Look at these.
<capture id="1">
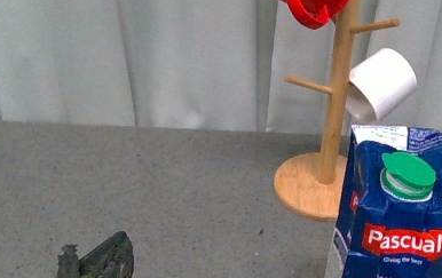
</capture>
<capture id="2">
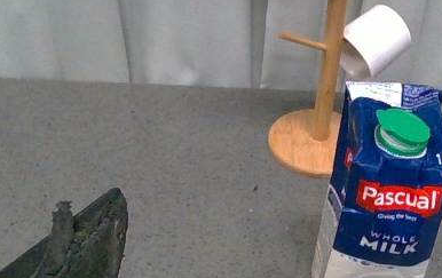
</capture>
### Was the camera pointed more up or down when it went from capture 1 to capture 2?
Down.

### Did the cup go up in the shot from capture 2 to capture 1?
No.

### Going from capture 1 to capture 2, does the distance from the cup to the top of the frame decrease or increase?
Decrease.

